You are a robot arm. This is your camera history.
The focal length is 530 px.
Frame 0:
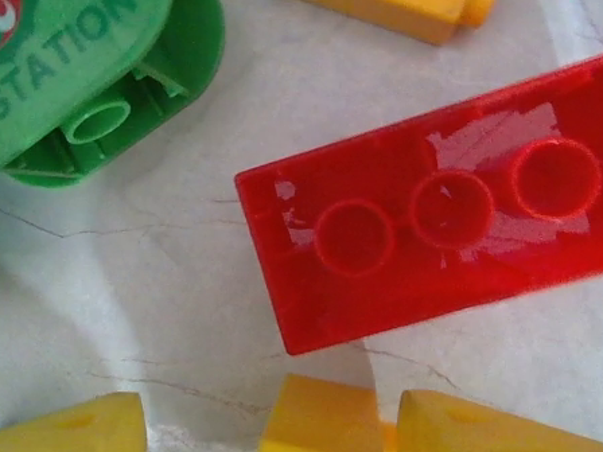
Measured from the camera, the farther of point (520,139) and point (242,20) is point (242,20).
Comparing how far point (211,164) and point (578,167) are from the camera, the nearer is point (578,167).
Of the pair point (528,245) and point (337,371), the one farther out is point (337,371).
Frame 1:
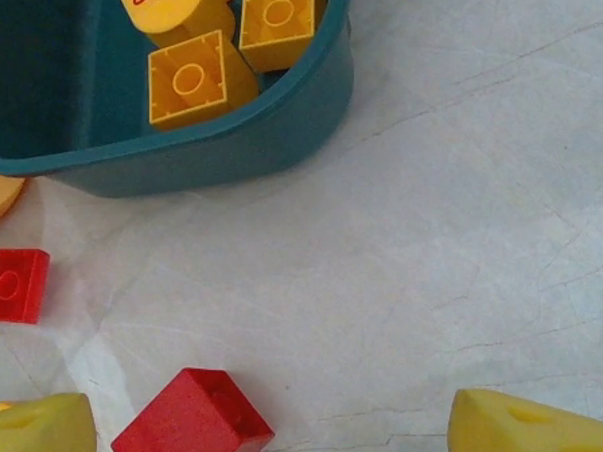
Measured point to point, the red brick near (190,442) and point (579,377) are 4.9 in apart.
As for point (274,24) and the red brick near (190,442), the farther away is point (274,24).
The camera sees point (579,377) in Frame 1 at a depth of 6.7 in.
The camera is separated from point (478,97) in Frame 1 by 8.1 in.
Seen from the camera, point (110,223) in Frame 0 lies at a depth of 4.5 in.
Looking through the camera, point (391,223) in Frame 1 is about 7.9 in away.
